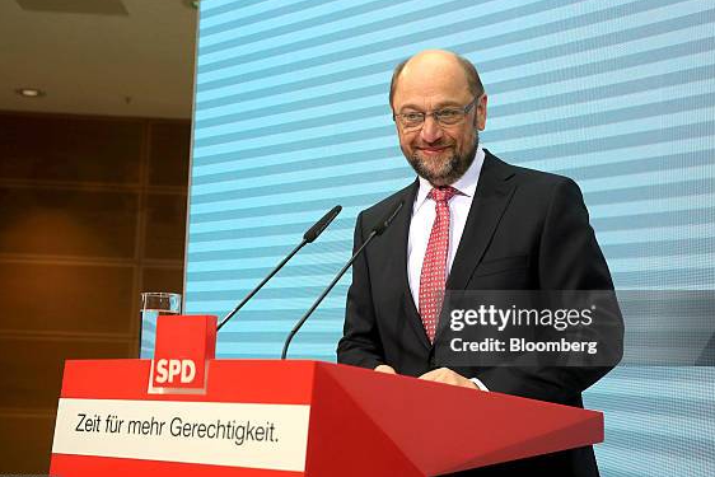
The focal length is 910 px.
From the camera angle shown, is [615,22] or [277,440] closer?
[277,440]

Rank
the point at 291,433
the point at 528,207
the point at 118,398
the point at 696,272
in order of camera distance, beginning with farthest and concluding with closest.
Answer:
1. the point at 696,272
2. the point at 528,207
3. the point at 118,398
4. the point at 291,433

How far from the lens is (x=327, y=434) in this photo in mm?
952

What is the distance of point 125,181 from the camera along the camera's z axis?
22.8 ft

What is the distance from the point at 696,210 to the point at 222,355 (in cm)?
162

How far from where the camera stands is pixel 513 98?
2490mm

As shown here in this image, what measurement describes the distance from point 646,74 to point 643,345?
68cm

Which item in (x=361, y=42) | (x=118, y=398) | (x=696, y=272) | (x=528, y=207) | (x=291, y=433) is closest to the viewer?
(x=291, y=433)

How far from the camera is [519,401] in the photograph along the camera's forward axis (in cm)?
113

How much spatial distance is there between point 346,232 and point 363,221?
2.51 ft

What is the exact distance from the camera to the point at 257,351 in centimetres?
295

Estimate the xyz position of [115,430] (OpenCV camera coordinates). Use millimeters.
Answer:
(-304, 241, 1138)

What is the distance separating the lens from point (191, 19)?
5.25m

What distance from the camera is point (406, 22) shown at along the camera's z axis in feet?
9.21

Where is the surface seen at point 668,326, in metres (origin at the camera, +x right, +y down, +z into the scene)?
(0.73, 0.21, 2.13)

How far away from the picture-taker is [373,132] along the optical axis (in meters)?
2.81

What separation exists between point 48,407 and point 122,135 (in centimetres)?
212

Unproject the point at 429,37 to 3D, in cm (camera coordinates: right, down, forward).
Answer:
(22, -61, 273)

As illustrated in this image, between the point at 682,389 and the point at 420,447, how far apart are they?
49.9 inches

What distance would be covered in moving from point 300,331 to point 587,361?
143cm

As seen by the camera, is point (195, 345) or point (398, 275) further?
point (398, 275)

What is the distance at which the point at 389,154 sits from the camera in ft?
8.99

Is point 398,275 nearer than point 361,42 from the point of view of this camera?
Yes
